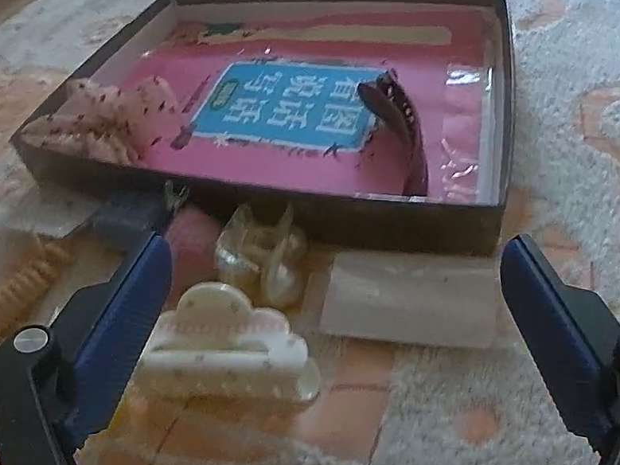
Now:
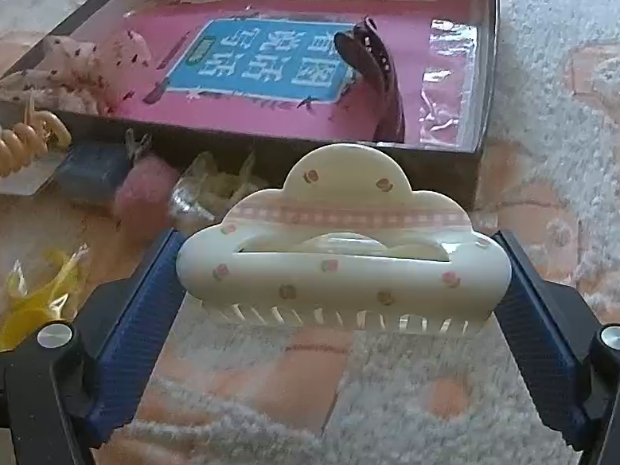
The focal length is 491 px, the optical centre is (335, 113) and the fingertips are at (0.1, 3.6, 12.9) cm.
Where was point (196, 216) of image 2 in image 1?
[241, 268]
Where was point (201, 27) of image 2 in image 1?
[222, 70]
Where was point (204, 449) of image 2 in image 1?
out of view
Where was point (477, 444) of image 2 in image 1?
out of view
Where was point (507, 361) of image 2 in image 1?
[531, 390]
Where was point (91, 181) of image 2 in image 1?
[129, 231]
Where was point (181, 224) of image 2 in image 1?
[226, 275]
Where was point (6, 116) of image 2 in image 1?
[33, 160]
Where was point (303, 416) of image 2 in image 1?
[351, 449]
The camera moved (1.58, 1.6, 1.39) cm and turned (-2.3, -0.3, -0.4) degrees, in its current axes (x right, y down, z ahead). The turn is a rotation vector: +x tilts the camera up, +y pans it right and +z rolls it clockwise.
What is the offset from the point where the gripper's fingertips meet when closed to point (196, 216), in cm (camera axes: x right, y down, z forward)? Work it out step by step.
Same point in image 1: (241, 268)
Lens distortion: small
With the camera's turn undone = (241, 268) rotated by (2.3, 0.3, 0.4) degrees = (244, 246)
Disparity in x = 244 - 196 = 48 px
Pixels from centre = 244 - 335 = -91 px
Depth = (focal length * move right - pixels from centre * move ahead) / disparity = (491 * 1.58 - (-91) * 1.39) / 48 = (775.78 - (-126.49)) / 48 = 902.27 / 48 = 18.8 cm
Right of the camera: about -5.5 cm
Down from the camera: about 4.1 cm
From the fingertips = (right, down, depth) - fingertips = (-5.5, 4.1, 18.8) - (0.1, 3.6, 12.9) = (-5.6, 0.5, 5.9) cm
Between the fingers? no
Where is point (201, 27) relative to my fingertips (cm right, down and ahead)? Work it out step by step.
Same point in image 1: (222, 70)
Lens distortion: too large to triangulate
Estimated depth: about 35.4 cm
Right of the camera: about -10.0 cm
Down from the camera: about -6.5 cm
From the fingertips = (right, down, depth) - fingertips = (-10.0, -6.5, 35.4) - (0.1, 3.6, 12.9) = (-10.1, -10.1, 22.5) cm
Between the fingers? no
